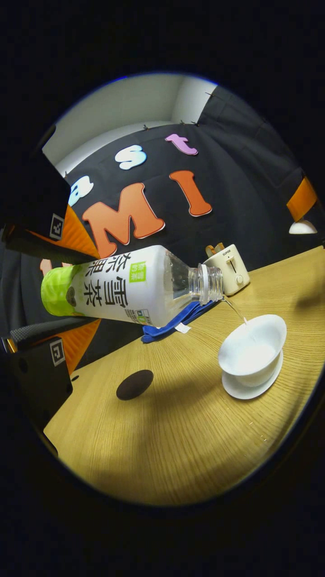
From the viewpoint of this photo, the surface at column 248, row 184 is 47.0 cm away.
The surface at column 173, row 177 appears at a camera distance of 57.1 cm.
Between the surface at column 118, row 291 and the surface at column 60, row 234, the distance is 6.0 cm.
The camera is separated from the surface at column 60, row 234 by 6.7 cm.
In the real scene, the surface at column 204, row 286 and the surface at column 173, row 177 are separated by 73.8 cm, point to point.
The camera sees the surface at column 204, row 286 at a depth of 9.1 cm.
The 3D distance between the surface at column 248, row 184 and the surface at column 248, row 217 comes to 20.5 cm.
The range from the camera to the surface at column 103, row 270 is 9.5 cm.
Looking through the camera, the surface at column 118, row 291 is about 8.8 cm away.
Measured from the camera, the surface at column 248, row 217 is 52.9 cm away.
